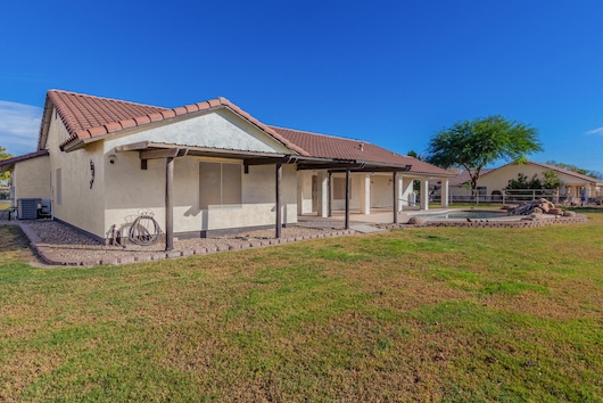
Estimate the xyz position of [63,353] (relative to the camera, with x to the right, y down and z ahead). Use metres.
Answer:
(-2.44, 1.56, 3.69)

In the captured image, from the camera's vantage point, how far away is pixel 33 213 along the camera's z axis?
16703 millimetres

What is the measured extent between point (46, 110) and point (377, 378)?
17932mm

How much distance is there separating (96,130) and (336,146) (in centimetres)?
1659

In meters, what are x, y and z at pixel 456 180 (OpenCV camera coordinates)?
(25.10, -3.40, 53.69)

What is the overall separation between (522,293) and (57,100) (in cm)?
1482

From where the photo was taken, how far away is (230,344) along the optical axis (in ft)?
12.5

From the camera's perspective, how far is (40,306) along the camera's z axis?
16.7ft

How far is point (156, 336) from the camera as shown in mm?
4068

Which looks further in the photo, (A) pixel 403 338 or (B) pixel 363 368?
(A) pixel 403 338

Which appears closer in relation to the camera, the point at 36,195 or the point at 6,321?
the point at 6,321

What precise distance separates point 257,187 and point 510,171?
43964 millimetres

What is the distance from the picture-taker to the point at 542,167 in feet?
139

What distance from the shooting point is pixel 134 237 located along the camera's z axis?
9.95 metres

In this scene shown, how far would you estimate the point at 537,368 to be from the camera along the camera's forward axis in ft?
10.4

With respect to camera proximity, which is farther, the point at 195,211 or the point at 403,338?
the point at 195,211

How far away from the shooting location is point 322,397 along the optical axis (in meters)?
2.84

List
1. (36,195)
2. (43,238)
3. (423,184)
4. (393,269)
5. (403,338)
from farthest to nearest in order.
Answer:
(423,184), (36,195), (43,238), (393,269), (403,338)

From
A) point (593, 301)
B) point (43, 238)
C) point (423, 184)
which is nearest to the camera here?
point (593, 301)

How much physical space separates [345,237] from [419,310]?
288 inches

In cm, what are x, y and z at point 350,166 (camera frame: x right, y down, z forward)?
(207, -144, 1400)

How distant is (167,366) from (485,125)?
41132 millimetres

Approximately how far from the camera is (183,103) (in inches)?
423
